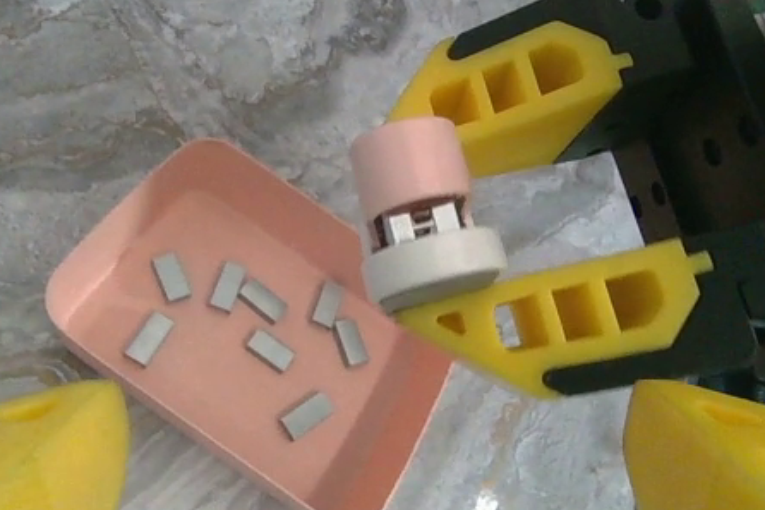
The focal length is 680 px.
Q: Please check if the fingers are aligned to the pink tray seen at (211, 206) within 2 inches. Write 1 for yes and 0 for no.
A: 0
Q: How far away does the pink tray sit from the point where this was shot? (Unit: inches)
A: 15.4
